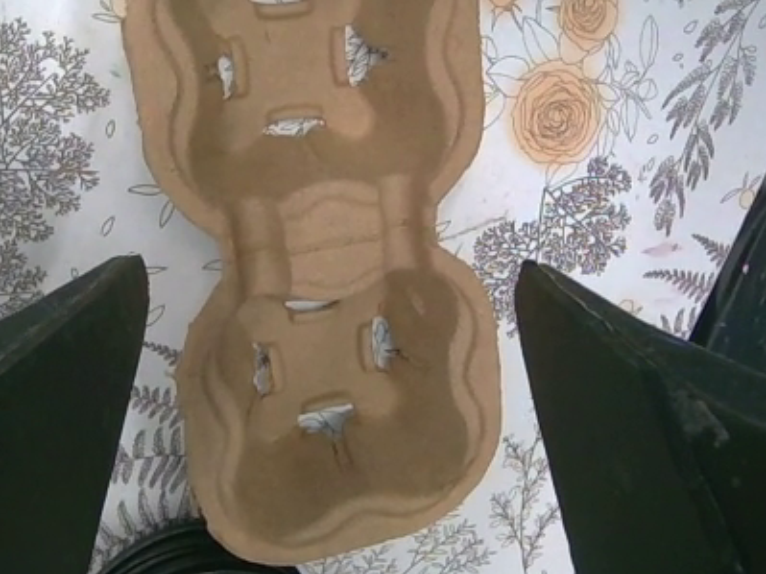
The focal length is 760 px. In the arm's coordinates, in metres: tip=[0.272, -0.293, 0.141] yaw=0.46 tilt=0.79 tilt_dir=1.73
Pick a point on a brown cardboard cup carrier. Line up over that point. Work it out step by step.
Brown cardboard cup carrier: pixel (304, 41)
Spot straight below the gripper: (256, 212)
Offset right in the picture ≈ 0.024 m
Offset up in the picture ≈ 0.054 m
Picture right, in the arm's axes = (cos(yaw), sin(yaw)) = (cos(0.46), sin(0.46)) = (0.896, 0.444)
Picture up, in the arm's axes = (-sin(yaw), cos(yaw)) = (-0.444, 0.896)
Move = offset right × picture right + offset up × picture up = 0.024 × (0.896, 0.444) + 0.054 × (-0.444, 0.896) = (-0.002, 0.059) m
Goal = tip + move = (0.272, -0.293) + (-0.002, 0.059) = (0.270, -0.234) m
Distance to move = √((-0.002)² + 0.059²) = 0.059 m
Lined up already (within 0.02 m)? 0.059 ≥ 0.02, so no
